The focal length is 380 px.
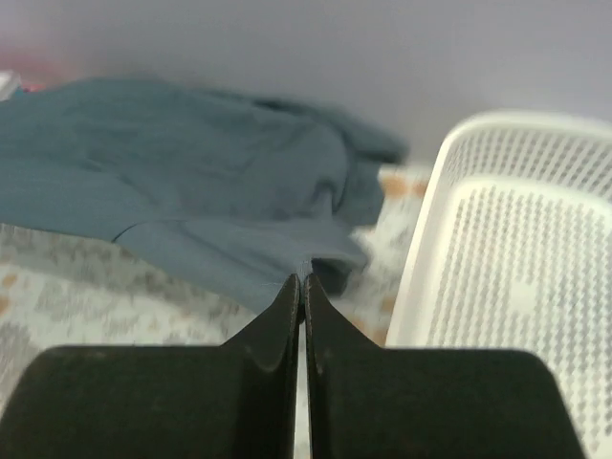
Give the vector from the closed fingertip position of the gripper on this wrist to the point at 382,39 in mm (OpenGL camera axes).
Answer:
(81, 221, -238)

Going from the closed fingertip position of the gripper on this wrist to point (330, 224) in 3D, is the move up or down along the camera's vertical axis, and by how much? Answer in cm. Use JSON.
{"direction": "up", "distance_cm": 3.2}

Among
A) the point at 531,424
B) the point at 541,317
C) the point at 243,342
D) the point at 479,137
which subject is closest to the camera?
the point at 531,424

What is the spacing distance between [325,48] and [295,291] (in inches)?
14.66

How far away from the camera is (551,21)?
322mm

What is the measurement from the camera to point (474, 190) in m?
0.482

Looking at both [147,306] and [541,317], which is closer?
[541,317]

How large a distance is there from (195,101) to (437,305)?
435mm

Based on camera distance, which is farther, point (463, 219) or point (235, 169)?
point (235, 169)

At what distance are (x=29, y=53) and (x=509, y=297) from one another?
81.0cm

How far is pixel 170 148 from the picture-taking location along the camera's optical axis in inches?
21.16

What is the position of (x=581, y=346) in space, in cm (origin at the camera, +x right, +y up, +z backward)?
(28.5, -11.7, -38.4)

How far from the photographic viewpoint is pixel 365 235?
504mm

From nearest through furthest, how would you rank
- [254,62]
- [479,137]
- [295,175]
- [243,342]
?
1. [243,342]
2. [479,137]
3. [254,62]
4. [295,175]

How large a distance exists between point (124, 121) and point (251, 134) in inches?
7.50

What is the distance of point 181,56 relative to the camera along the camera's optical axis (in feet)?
1.654

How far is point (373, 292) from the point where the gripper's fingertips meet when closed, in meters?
0.323

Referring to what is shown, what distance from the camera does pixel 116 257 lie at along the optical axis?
540mm

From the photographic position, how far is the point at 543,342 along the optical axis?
1.286 ft

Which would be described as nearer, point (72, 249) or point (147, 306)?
point (147, 306)

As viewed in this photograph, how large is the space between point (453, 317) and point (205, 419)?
432mm

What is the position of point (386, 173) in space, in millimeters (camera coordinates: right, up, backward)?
(116, 87, -540)

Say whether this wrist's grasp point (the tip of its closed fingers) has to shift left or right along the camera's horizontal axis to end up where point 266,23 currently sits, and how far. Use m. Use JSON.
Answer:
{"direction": "left", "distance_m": 0.044}

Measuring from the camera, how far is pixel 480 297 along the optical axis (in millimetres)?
428

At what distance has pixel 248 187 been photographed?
0.520 metres

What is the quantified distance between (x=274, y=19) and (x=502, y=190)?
34.3 cm

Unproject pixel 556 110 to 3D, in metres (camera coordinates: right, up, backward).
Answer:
(0.259, 0.128, -0.386)
